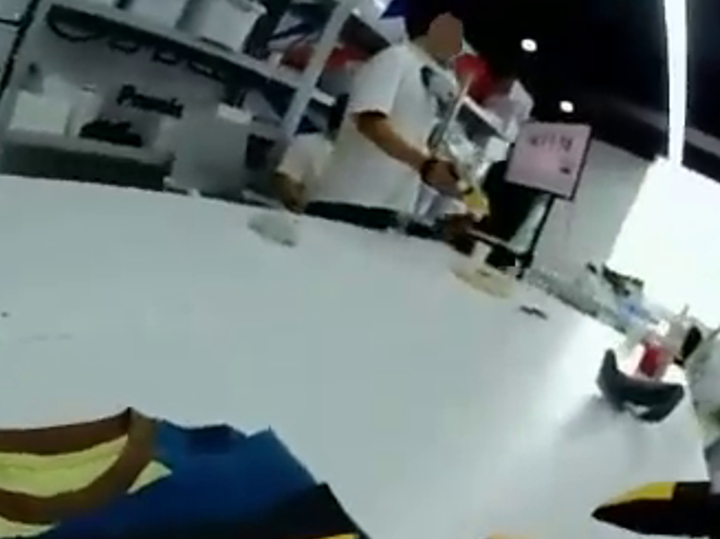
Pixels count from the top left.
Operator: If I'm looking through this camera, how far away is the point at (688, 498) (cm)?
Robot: 16
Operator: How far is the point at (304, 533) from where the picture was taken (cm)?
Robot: 20
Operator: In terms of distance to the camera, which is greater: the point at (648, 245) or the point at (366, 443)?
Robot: point at (648, 245)
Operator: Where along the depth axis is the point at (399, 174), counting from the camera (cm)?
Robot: 150
